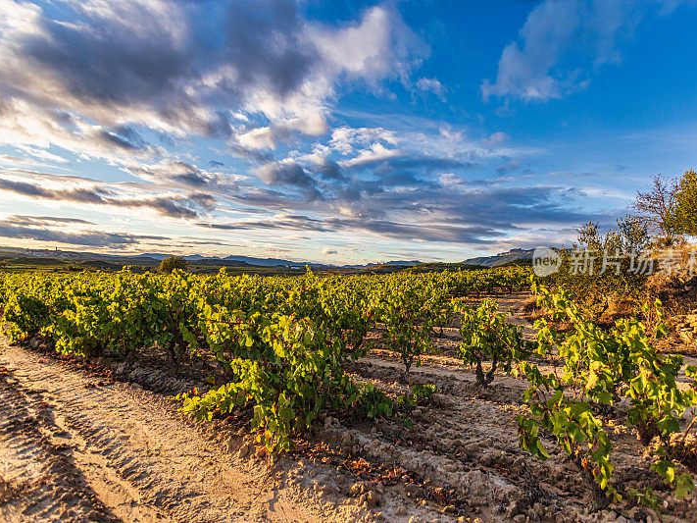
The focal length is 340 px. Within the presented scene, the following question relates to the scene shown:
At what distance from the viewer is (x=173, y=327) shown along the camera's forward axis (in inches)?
364

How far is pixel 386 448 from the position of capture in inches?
213

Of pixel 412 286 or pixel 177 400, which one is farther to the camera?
pixel 412 286

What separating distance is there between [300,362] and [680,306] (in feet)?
62.6

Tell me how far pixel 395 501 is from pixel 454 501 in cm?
78

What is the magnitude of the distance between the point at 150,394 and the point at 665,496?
954 centimetres

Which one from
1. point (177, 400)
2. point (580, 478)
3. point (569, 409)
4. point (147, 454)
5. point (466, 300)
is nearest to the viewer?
point (569, 409)

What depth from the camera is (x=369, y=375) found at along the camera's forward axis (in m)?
9.67

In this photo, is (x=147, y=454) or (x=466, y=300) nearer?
(x=147, y=454)

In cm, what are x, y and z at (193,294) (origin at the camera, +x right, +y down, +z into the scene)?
(-395, 87, 873)

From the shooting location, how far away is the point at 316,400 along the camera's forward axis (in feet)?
18.5

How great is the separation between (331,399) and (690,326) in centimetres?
1761

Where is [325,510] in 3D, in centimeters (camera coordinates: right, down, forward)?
(-28, 316, 427)

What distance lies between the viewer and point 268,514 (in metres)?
4.26

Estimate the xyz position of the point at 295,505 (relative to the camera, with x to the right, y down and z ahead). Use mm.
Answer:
(-682, 3174, 4382)

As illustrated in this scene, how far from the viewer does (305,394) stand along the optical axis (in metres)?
5.67

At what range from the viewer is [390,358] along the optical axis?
39.8 ft

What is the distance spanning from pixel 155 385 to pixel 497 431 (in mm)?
8074

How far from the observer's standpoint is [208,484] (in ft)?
15.8

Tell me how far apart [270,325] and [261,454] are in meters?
2.02

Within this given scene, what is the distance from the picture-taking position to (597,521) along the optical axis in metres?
3.96

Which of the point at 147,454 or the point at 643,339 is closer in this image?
the point at 643,339

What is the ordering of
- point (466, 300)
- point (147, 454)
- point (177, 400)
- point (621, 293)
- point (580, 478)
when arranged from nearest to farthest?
point (580, 478) → point (147, 454) → point (177, 400) → point (621, 293) → point (466, 300)
